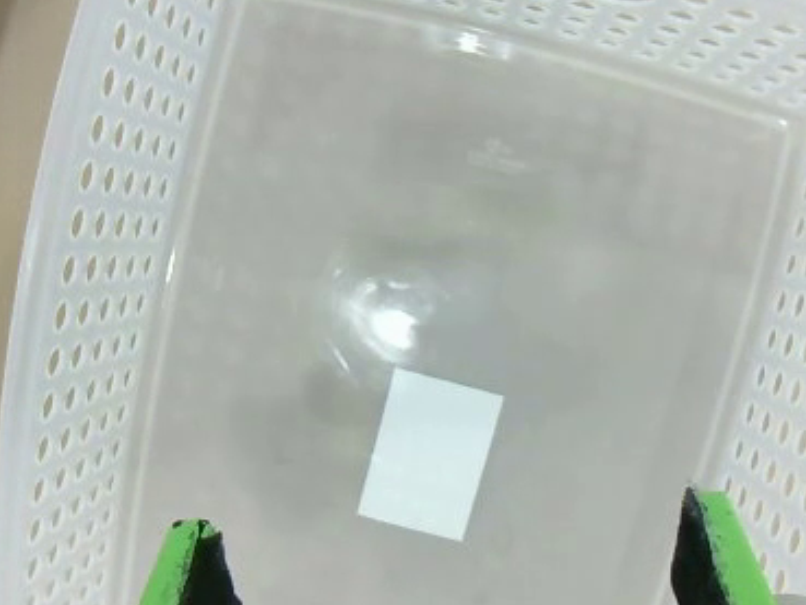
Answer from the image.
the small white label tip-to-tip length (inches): 2
